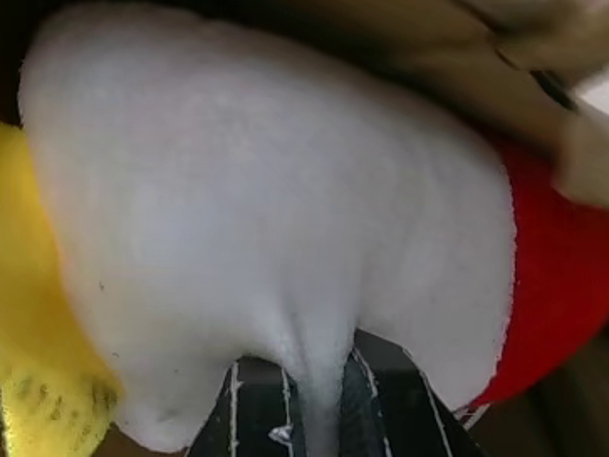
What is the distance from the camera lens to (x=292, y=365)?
0.08 meters

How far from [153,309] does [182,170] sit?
18mm

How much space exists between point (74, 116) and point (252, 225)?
0.091ft

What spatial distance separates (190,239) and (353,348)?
25 mm

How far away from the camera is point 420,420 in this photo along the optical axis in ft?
0.23

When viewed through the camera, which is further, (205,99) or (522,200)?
(522,200)

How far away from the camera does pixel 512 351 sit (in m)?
0.12

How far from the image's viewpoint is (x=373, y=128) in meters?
0.10

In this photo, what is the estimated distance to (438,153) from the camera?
4.08 inches

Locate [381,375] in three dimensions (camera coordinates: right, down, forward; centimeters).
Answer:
(0.9, 1.8, 7.9)

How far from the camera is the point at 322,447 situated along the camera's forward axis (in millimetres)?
88

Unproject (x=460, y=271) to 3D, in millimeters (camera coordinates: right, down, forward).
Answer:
(24, 7, 105)

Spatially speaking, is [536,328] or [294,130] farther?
[536,328]

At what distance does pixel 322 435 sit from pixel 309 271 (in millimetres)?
22

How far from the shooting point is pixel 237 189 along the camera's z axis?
82 mm

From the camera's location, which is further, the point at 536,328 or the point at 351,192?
the point at 536,328

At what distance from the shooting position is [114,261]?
8.3 cm
